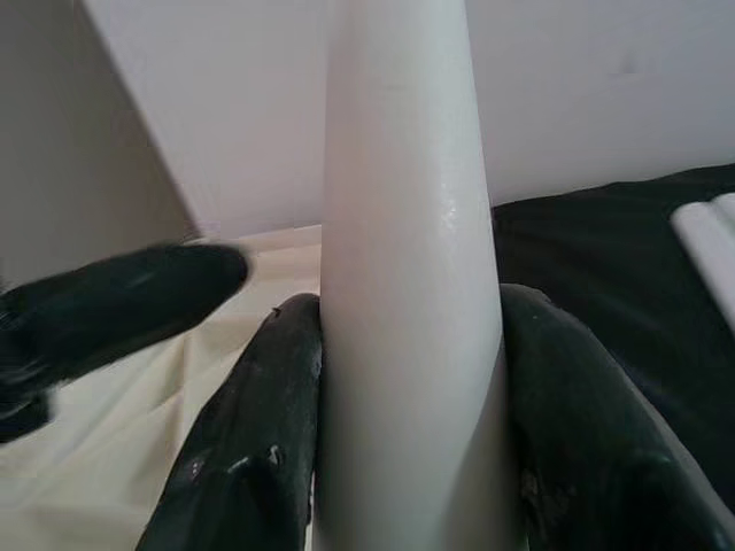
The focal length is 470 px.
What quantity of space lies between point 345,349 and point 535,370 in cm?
2.8

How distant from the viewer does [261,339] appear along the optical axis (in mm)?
73

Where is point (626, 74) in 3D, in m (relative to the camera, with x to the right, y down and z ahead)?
(0.262, -0.198, 0.470)

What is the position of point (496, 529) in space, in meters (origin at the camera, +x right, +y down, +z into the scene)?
(0.018, 0.036, 0.064)

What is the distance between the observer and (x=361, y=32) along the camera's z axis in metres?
0.083

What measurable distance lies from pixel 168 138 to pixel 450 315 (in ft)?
2.114

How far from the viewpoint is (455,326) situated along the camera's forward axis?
7.0cm

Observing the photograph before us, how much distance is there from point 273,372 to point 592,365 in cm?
4.3

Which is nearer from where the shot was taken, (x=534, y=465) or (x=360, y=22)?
(x=534, y=465)

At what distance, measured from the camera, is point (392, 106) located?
0.257 feet

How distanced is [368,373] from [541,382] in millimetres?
24

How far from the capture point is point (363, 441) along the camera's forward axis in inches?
2.68

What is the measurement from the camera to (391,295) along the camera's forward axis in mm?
71

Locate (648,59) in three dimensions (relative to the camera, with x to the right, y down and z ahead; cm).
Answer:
(27.8, -20.8, 46.1)

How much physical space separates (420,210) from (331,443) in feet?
0.127

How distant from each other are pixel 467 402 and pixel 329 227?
0.123ft

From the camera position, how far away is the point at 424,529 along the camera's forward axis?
0.208ft

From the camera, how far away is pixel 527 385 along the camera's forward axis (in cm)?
6.4

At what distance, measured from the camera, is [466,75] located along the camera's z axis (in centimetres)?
8.4
